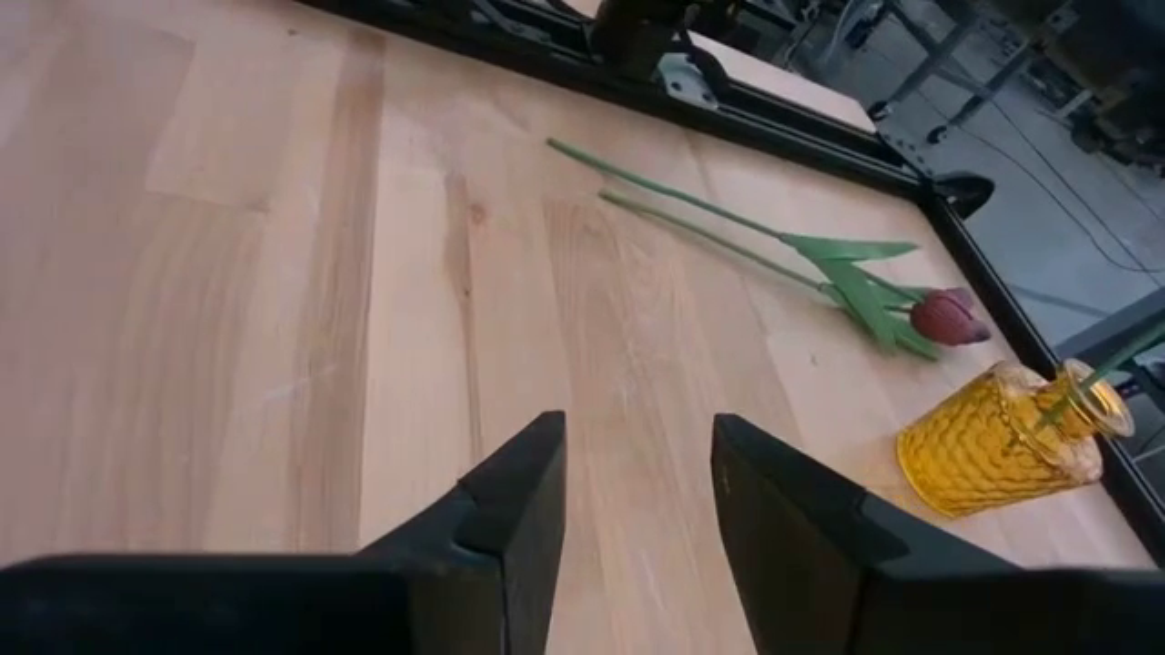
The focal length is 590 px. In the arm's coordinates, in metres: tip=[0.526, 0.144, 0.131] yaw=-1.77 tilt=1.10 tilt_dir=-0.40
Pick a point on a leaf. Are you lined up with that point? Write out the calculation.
Leaf: pixel (850, 284)
Spot straight below the gripper: (477, 612)
Error right in the picture ≈ 0.240 m
Error up in the picture ≈ 0.237 m
Picture right, in the arm's axes = (cos(yaw), sin(yaw)) = (cos(-1.77), sin(-1.77)) = (-0.198, -0.980)
Picture up, in the arm's axes = (-sin(yaw), cos(yaw)) = (0.980, -0.198)
Move = error right * picture right + error up * picture up = 0.240 * (-0.198, -0.980) + 0.237 * (0.980, -0.198) = (0.185, -0.282) m
New position = tip + move = (0.526, 0.144) + (0.185, -0.282) = (0.711, -0.138) m
Distance to move = sqrt(0.185^2 + (-0.282)^2) = 0.337 m
Lined up (within 0.02 m)? 0.337 >= 0.02, so no
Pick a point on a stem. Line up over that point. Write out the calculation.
Stem: pixel (608, 197)
Spot straight below the gripper: (477, 612)
Error right in the picture ≈ 0.054 m
Error up in the picture ≈ 0.252 m
Picture right, in the arm's axes = (cos(yaw), sin(yaw)) = (cos(-1.77), sin(-1.77)) = (-0.198, -0.980)
Picture up, in the arm's axes = (-sin(yaw), cos(yaw)) = (0.980, -0.198)
Move = error right * picture right + error up * picture up = 0.054 * (-0.198, -0.980) + 0.252 * (0.980, -0.198) = (0.236, -0.103) m
New position = tip + move = (0.526, 0.144) + (0.236, -0.103) = (0.762, 0.041) m
Distance to move = sqrt(0.236^2 + (-0.103)^2) = 0.257 m
Already lined up (within 0.02 m)? 0.257 >= 0.02, so no
